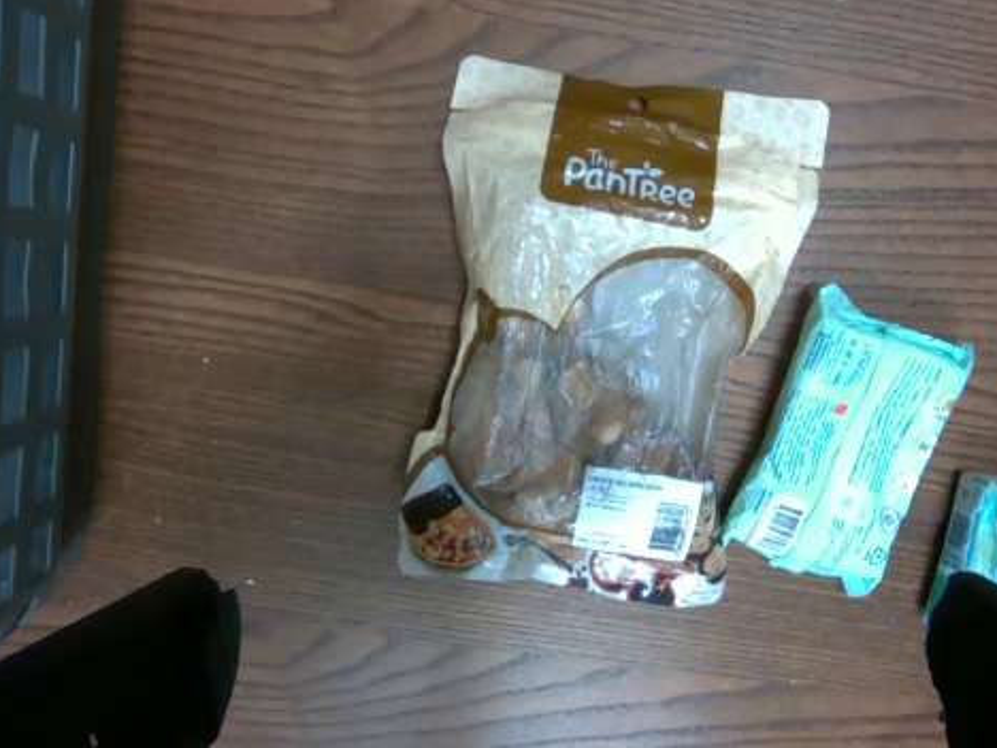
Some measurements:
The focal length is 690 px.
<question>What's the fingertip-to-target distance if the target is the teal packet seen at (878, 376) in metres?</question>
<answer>0.24 m</answer>
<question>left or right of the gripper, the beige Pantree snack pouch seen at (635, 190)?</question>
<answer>right</answer>
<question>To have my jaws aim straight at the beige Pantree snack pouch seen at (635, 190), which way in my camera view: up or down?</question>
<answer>up</answer>
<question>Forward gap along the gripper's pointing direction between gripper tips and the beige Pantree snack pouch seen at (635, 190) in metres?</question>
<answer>0.21 m</answer>
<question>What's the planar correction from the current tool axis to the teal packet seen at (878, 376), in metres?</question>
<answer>0.13 m to the right, then 0.06 m down</answer>
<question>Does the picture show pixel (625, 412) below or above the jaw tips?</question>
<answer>above</answer>
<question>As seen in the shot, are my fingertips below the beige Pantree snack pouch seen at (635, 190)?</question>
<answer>yes</answer>
